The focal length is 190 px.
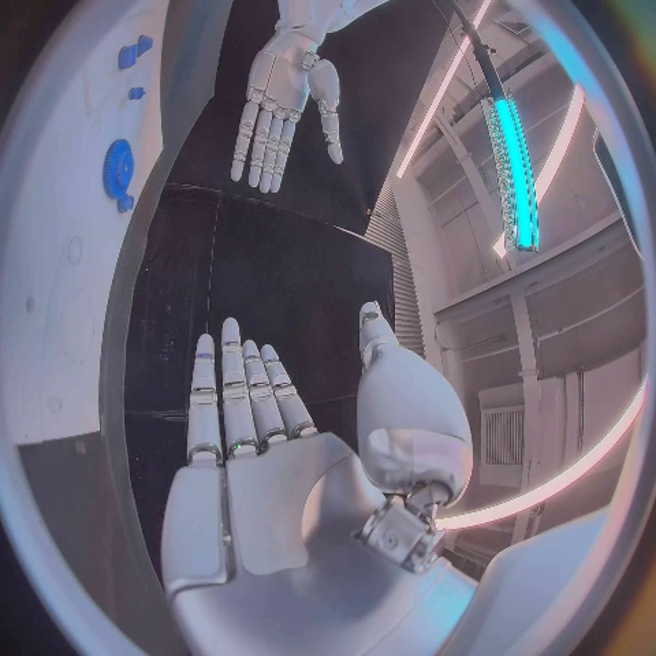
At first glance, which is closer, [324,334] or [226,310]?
[226,310]

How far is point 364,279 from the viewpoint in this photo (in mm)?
1105

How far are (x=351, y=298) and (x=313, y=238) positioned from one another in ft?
1.123

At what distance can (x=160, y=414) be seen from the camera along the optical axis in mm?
542

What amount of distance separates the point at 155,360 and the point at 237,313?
1.283 feet

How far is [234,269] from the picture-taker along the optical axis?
73.8 cm

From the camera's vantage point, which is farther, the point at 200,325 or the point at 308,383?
the point at 308,383

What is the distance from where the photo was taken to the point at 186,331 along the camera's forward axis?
64.4cm

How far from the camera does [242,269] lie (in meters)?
0.756

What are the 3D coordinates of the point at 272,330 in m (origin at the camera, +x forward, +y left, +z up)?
(0.792, 0.210, -0.010)

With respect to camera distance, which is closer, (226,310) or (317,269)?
(226,310)

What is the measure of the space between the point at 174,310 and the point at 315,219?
31.41 inches

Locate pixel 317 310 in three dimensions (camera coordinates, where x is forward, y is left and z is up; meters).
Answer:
(0.912, 0.014, 0.065)

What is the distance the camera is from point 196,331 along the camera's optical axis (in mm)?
662

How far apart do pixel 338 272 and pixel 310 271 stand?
6.72 inches

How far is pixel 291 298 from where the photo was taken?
85.2 centimetres

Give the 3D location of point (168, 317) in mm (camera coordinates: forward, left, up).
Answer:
(609, 626, 32)

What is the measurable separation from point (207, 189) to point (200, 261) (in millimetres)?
316

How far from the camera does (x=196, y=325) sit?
66.4 cm

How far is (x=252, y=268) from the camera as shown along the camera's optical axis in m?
0.776

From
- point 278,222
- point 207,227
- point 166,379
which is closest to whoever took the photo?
point 166,379

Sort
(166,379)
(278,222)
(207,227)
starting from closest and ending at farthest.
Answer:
(166,379) < (207,227) < (278,222)

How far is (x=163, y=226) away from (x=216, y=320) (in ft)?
1.455
